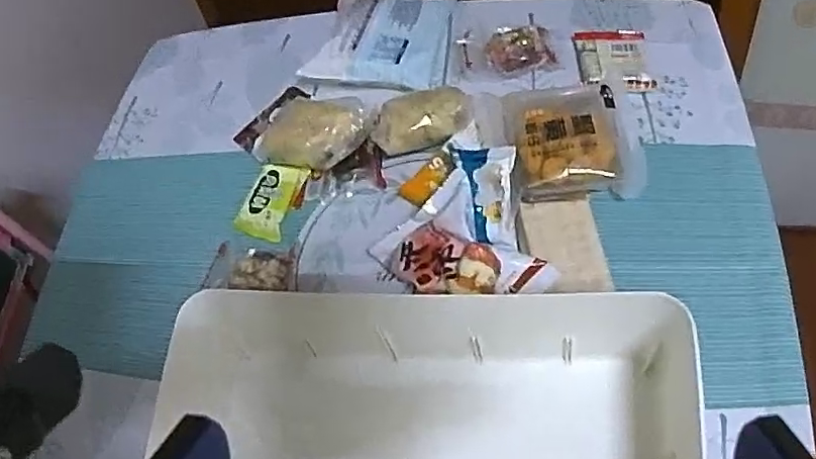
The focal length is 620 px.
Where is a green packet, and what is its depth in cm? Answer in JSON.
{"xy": [279, 187], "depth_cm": 50.1}
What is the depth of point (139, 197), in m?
0.535
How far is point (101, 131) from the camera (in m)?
1.223
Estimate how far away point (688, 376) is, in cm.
32.3
